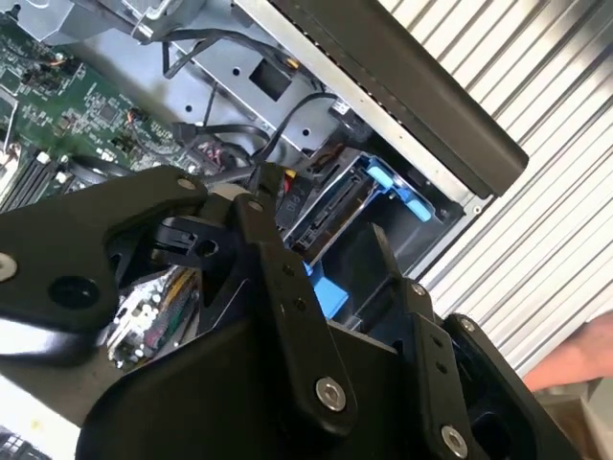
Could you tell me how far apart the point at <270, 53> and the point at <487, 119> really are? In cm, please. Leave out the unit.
13.3
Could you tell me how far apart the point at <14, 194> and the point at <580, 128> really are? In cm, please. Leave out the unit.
53.4
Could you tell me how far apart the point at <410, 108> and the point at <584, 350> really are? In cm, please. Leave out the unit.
53.8
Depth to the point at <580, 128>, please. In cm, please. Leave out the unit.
37.1
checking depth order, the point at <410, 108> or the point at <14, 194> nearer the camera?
point at <410, 108>
